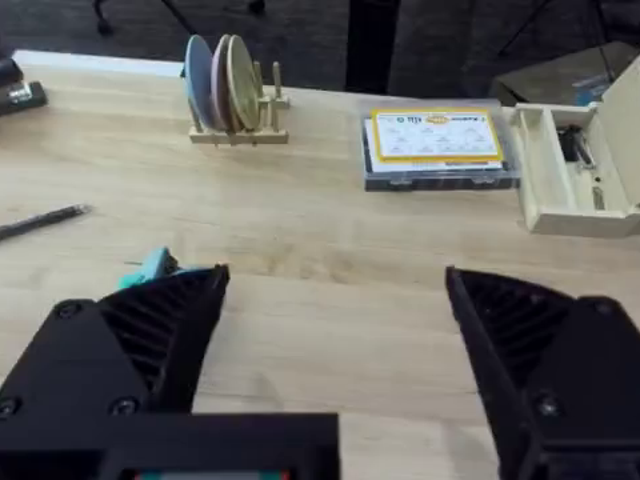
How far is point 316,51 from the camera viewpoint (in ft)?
7.347

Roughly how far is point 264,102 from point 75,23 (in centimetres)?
211.8

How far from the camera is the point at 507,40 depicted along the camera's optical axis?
7.485 feet

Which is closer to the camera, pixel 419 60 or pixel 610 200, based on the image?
pixel 610 200

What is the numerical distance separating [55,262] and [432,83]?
6.155 ft

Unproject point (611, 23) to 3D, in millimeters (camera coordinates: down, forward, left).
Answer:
(-1052, 2308, -1412)

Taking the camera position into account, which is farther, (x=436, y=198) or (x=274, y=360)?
(x=436, y=198)

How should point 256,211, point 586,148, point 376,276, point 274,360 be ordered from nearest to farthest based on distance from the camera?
point 274,360 < point 376,276 < point 256,211 < point 586,148

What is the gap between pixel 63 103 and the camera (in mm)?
690

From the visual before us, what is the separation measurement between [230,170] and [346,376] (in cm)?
30.1

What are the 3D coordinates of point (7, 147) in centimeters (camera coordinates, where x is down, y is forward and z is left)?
(-12.1, 64.2, 40.6)

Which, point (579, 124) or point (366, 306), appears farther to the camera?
point (579, 124)

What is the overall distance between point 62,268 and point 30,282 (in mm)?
34

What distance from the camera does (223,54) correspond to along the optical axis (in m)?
0.575

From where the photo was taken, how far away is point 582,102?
181.2 cm

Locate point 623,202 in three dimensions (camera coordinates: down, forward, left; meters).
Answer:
(-0.045, 0.561, -0.355)

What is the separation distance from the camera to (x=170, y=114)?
0.681m

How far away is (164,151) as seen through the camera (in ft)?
2.105

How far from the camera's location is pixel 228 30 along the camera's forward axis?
91.14 inches

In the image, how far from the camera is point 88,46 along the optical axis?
7.229 feet

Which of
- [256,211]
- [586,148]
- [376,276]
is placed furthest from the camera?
[586,148]

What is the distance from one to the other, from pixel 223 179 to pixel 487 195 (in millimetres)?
334

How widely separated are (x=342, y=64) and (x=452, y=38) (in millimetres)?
566
